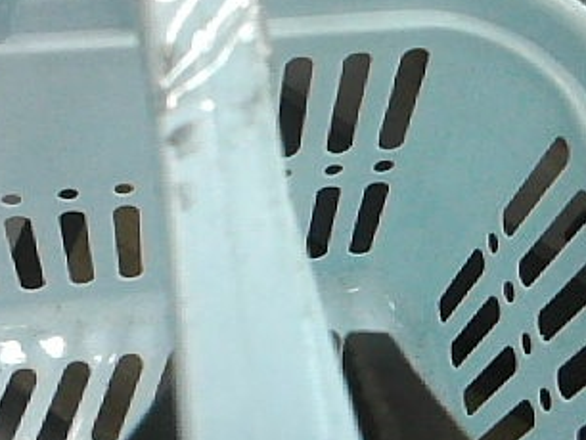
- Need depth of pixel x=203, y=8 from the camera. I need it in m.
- 0.104 m
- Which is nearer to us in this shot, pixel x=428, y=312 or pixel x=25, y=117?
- Pixel x=25, y=117
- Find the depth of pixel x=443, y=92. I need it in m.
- 0.283 m
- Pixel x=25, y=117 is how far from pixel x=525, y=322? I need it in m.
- 0.162 m
